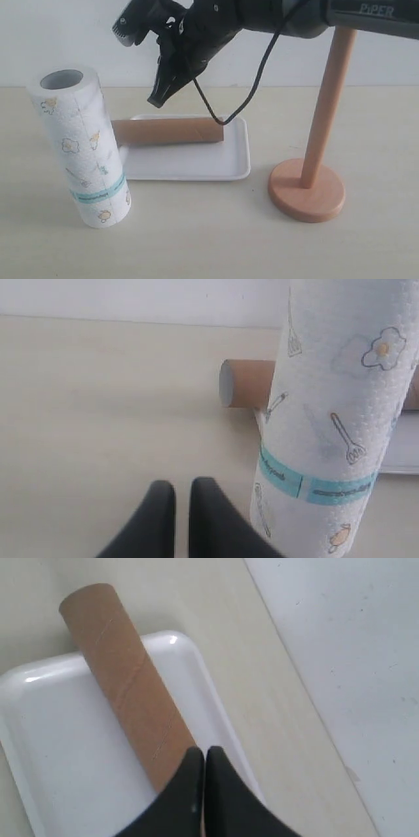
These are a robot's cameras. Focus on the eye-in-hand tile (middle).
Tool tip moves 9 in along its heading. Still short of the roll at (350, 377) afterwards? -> No.
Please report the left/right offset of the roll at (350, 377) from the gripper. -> 89 mm right.
